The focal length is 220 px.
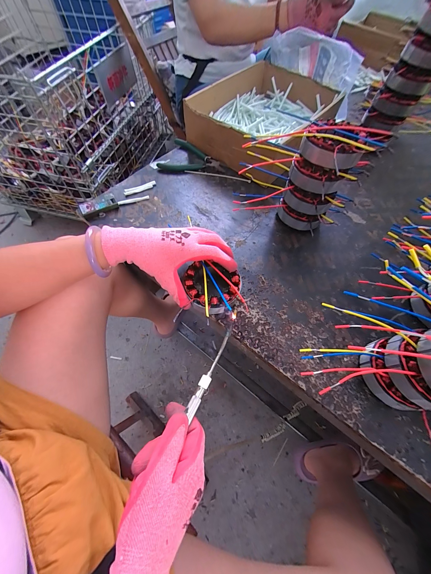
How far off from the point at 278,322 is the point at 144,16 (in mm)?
1320

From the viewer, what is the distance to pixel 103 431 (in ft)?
1.206

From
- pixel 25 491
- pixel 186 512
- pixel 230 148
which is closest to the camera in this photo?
pixel 186 512

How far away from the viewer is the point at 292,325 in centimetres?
34.2

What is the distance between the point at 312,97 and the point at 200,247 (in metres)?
0.579

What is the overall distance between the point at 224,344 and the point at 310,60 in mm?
734

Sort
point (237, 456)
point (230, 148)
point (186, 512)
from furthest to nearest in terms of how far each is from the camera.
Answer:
point (237, 456)
point (230, 148)
point (186, 512)

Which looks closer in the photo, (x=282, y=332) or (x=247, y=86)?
(x=282, y=332)

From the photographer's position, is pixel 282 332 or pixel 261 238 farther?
pixel 261 238

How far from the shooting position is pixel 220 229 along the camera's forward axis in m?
0.426

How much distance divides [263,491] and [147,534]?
2.263 feet

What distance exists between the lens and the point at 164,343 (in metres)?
0.877

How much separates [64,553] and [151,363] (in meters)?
0.625

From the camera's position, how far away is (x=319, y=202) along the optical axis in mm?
367

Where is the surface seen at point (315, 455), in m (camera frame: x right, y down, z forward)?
(0.246, 0.415, 0.546)

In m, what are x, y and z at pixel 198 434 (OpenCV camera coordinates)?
(-0.018, 0.155, 0.234)

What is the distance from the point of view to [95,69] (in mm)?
752

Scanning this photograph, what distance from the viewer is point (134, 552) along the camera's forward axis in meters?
0.163

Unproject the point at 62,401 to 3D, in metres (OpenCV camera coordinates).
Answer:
(-0.225, 0.169, 0.328)

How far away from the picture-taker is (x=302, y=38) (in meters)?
0.519

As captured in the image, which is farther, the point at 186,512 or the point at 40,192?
the point at 40,192

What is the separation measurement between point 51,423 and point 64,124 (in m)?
0.893

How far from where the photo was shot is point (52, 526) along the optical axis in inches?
9.00
